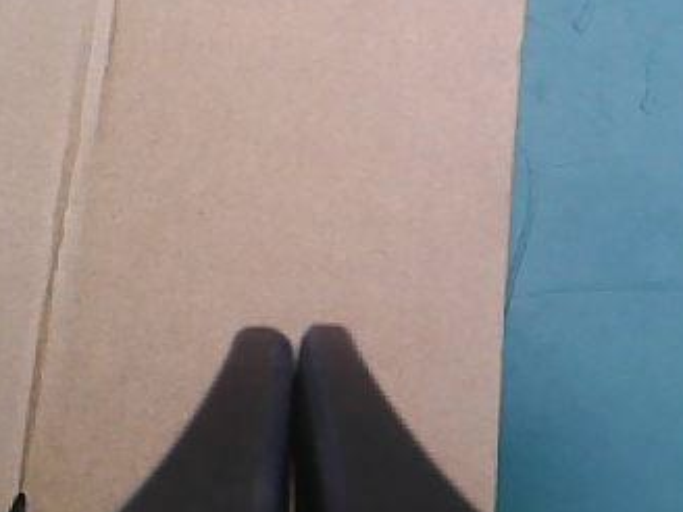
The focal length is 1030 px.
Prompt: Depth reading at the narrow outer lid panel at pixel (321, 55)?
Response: 0.233 m

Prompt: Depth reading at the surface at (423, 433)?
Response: 0.227 m

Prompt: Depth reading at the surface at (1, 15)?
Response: 0.234 m

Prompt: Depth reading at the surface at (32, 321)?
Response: 0.228 m

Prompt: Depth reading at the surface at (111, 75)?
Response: 0.233 m

